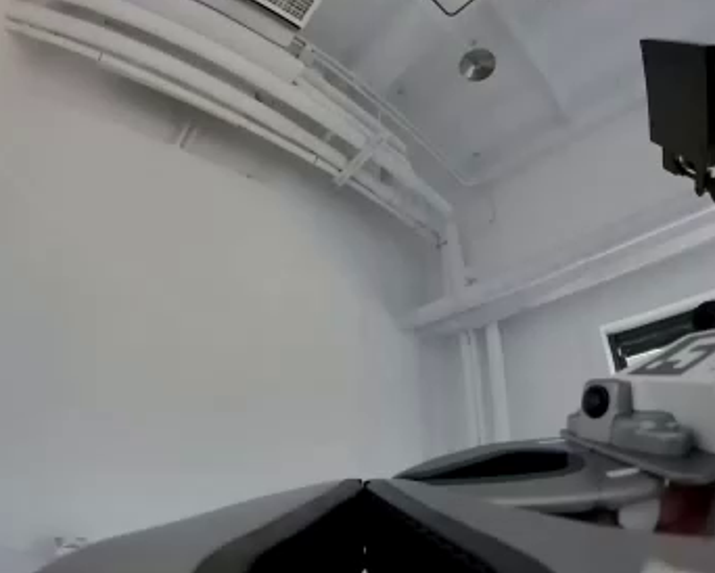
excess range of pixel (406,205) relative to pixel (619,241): 2.8 ft
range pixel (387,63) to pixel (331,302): 5.5 ft
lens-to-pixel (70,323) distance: 3.4 ft
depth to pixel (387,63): 6.5 ft
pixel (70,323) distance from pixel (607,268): 9.0 ft
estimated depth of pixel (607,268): 5.2 ft
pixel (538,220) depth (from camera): 7.0 ft
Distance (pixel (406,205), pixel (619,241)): 4.6 ft
